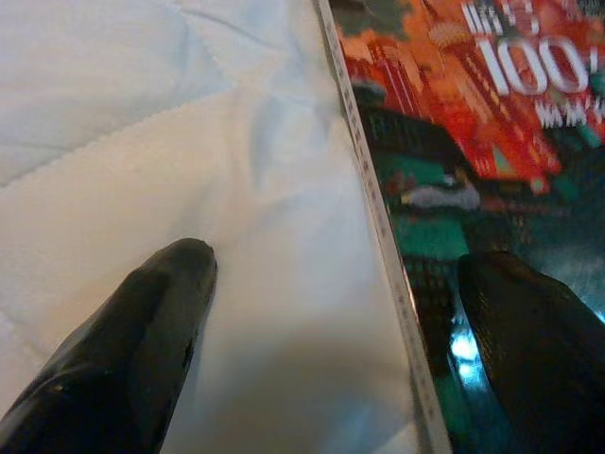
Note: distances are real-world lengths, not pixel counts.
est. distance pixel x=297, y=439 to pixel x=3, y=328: 7.6 centimetres
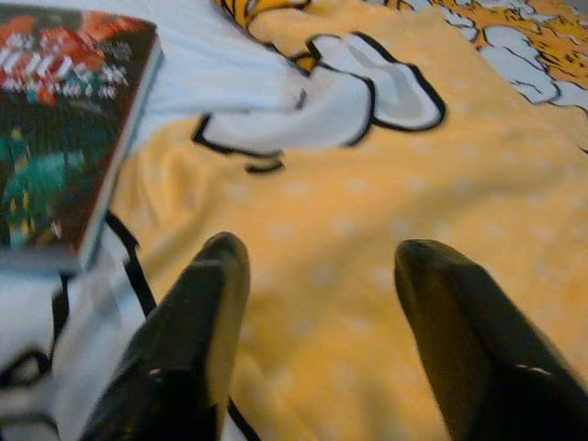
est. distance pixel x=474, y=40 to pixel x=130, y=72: 44.5 centimetres
